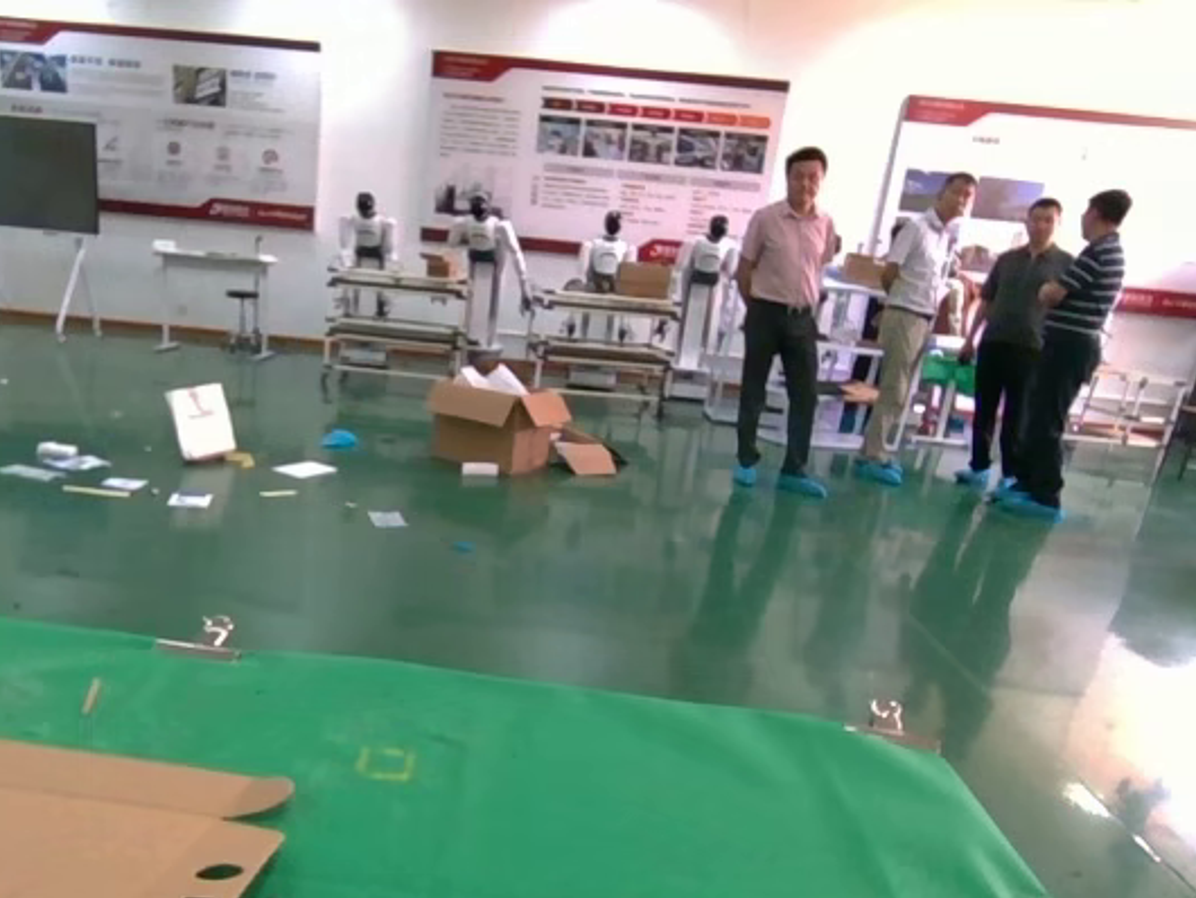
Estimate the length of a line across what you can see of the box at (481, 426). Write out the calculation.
Actual span ≈ 59.3 cm
Endpoints: (433, 421), (552, 434)
Span in the image = sqrt((552 - 433)^2 + (434 - 421)^2) = 120 px
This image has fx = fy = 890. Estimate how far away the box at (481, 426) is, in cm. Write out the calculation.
Depth = focal length * actual span / span in the image = 890 * 59.3 / 120 = 439.8 cm
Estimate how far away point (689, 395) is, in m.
6.158
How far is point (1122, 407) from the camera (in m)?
5.506
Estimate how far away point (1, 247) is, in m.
6.153
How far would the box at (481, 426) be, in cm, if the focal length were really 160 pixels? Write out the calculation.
Depth = focal length * actual span / span in the image = 160 * 59.3 / 120 = 79.1 cm
